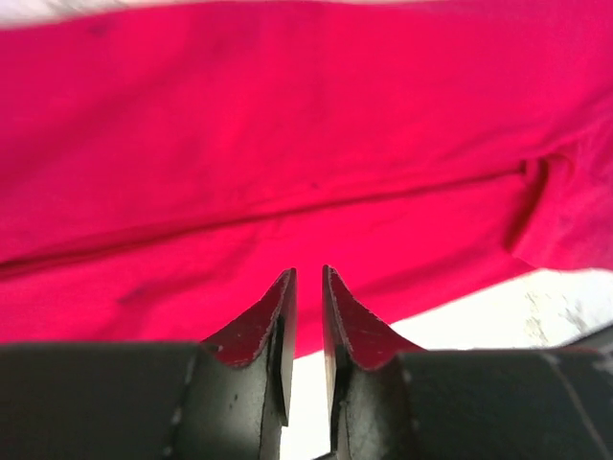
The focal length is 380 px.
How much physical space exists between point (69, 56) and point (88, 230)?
3.23 inches

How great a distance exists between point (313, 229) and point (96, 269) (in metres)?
0.123

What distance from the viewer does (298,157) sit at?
8.47 inches

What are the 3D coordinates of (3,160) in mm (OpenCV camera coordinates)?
(-141, -33, 170)

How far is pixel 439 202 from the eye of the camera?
0.883 ft

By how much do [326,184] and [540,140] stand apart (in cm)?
18.1

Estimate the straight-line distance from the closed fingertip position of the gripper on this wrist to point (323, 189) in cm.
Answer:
9.1

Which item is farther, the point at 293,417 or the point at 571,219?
the point at 571,219

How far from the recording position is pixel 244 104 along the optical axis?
0.644ft

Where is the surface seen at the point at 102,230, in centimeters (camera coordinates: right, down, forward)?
(-10.9, -0.1, 19.3)

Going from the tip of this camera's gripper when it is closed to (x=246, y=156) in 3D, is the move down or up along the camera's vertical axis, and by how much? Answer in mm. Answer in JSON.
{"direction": "up", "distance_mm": 60}

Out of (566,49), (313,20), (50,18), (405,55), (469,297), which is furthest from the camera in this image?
(469,297)

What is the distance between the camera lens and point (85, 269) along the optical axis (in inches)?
7.70

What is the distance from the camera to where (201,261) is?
217mm

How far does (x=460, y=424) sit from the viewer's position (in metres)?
0.030

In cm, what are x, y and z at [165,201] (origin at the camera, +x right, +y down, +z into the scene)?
(-7.8, -1.6, 20.0)

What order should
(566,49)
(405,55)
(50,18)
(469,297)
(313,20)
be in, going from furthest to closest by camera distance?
(469,297) → (566,49) → (405,55) → (313,20) → (50,18)

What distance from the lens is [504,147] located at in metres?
0.273

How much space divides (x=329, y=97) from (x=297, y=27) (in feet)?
0.128

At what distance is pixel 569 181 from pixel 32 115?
373 mm

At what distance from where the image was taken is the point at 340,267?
25.5cm

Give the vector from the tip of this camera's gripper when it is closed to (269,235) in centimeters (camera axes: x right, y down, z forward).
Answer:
(-2.4, -1.6, 7.7)

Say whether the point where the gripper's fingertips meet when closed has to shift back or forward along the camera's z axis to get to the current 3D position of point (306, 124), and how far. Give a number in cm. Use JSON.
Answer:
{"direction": "forward", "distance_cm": 6.0}

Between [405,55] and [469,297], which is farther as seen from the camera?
[469,297]

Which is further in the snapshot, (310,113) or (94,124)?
(310,113)

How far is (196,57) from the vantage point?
184mm

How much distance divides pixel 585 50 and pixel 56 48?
1.101 feet
